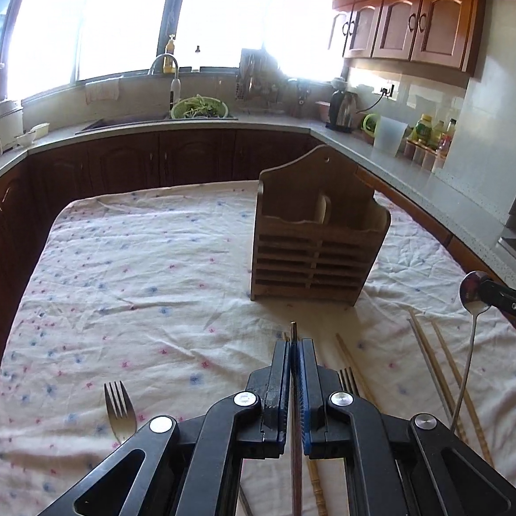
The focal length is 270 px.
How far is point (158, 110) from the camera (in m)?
1.269
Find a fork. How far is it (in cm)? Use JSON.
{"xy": [120, 412], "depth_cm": 19.4}
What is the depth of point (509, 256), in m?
0.481
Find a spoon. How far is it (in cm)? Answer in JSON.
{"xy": [472, 293], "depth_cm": 19.5}
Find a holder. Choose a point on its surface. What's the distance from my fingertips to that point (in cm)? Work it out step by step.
Where the fingertips would meet: pixel (290, 348), depth ≈ 13.1 cm
Holder: pixel (317, 253), depth ≈ 30.2 cm
Forward = object depth − fingertip depth = 30.2 − 13.1 = 17.1 cm
Right of the fingertips ≈ 3.1 cm
Down from the fingertips ≈ -6.2 cm
Total distance = √(forward² + right² + down²) = √(17.1² + 3.1² + (-6.2)²) = 18.5 cm
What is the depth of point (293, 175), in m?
0.303
